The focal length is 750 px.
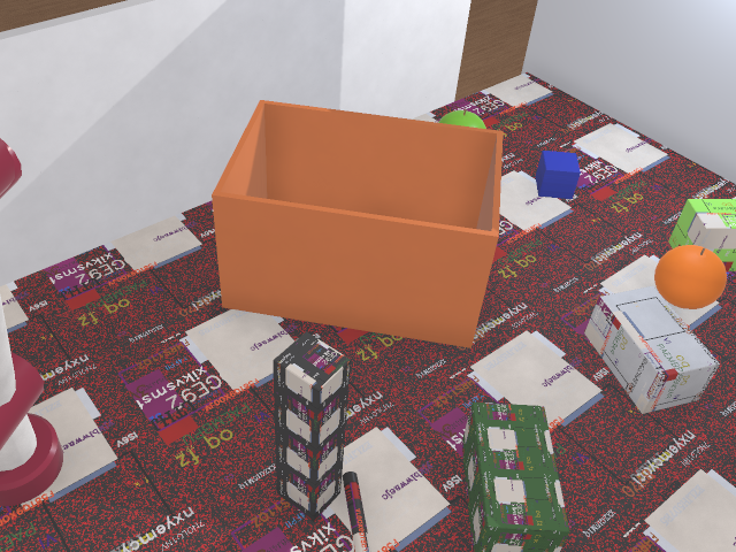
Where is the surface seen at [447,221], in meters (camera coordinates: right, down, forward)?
(0.106, -0.073, 1.002)

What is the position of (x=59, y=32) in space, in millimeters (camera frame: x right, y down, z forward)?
(-398, -313, 945)

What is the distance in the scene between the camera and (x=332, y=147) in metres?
0.95

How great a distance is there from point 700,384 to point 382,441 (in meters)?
0.35

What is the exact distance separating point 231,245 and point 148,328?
14.7cm

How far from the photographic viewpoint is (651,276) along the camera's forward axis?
991 mm

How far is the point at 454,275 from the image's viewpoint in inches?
31.72

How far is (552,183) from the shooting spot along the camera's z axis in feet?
3.56

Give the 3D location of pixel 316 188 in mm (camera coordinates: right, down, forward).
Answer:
(-69, -117, 997)

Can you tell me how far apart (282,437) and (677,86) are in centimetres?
86.3

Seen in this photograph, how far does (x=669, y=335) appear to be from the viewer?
827 millimetres

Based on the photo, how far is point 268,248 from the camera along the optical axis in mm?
821

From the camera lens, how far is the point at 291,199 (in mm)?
1017

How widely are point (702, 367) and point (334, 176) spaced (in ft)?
1.60

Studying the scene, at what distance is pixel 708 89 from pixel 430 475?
2.449 feet

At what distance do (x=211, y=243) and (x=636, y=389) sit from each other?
0.55 meters

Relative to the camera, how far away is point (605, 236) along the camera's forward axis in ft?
3.43

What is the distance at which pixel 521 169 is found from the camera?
1150 millimetres
